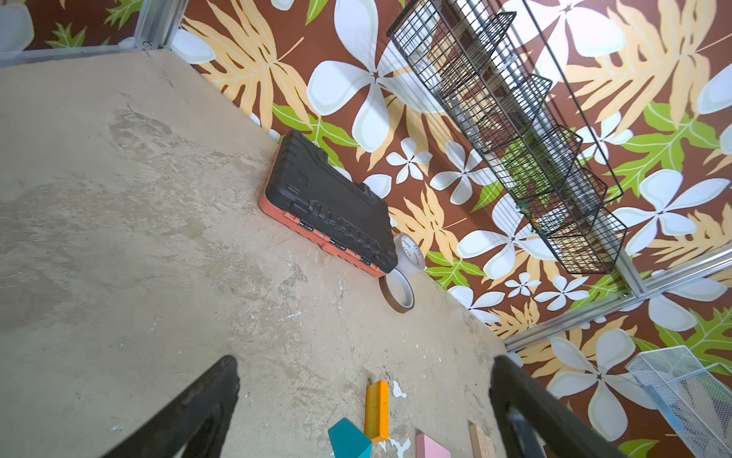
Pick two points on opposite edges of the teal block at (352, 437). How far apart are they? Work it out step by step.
Real size ≈ 4.1 cm
Edges: (329, 437), (368, 437)
Size in the image = 368 − 329 = 39 px
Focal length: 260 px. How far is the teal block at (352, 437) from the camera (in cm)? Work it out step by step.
Depth = focal length × real size ÷ size in the image = 260 × 4.1 ÷ 39 = 27.3 cm
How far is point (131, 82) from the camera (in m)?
0.34
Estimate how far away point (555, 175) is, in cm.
53.6
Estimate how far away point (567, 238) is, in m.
0.60
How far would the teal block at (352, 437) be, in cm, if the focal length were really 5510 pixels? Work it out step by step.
Depth = focal length × real size ÷ size in the image = 5510 × 4.1 ÷ 39 = 579.3 cm
